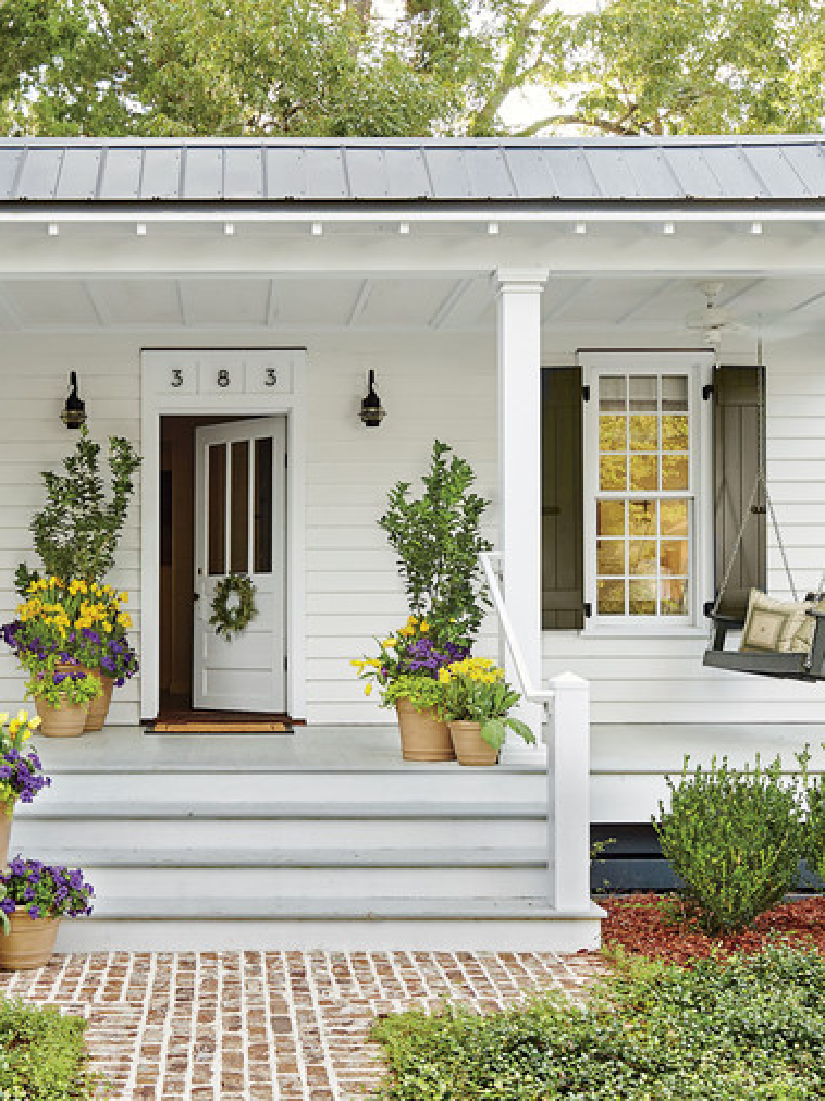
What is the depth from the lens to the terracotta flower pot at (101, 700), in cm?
777.0
